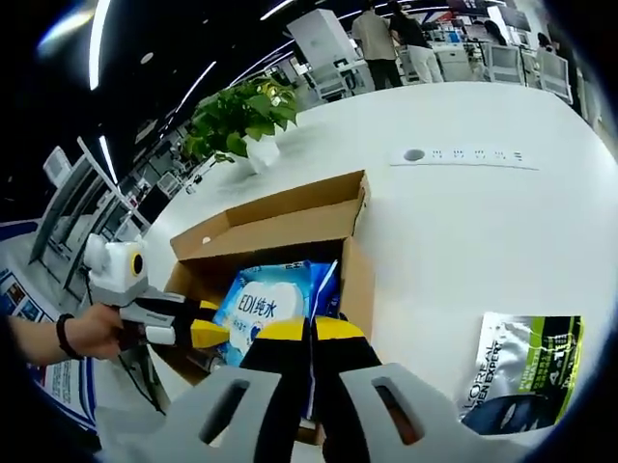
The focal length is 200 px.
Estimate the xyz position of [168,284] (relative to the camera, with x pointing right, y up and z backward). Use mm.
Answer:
(-225, -89, -260)

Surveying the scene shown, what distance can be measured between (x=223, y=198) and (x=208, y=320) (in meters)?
0.50

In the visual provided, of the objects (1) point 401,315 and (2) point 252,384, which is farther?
(1) point 401,315

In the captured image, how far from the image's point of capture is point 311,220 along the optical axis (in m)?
0.27

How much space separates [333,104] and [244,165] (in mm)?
526

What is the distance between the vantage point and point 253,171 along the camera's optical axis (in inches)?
24.20

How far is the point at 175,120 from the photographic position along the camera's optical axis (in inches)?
176.92

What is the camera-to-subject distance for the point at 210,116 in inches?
16.42

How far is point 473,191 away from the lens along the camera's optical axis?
21.4 centimetres

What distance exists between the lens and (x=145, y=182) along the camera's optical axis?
4.27 meters

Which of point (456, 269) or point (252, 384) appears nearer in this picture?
point (252, 384)

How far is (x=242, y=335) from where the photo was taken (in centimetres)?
15.8

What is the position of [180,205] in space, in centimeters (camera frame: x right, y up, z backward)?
(-72.7, 12.7, -97.5)

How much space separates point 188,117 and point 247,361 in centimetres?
669.3

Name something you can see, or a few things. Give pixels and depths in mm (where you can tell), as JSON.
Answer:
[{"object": "brown cardboard shoe box", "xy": [280, 227]}, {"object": "potted plant", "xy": [241, 121], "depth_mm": 462}, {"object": "white table", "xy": [463, 222], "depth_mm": 200}, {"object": "socket strip", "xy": [463, 154], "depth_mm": 263}]

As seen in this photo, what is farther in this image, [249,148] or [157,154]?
[157,154]

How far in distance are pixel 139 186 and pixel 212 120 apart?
5.88 meters

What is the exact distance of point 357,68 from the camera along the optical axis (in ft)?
6.93
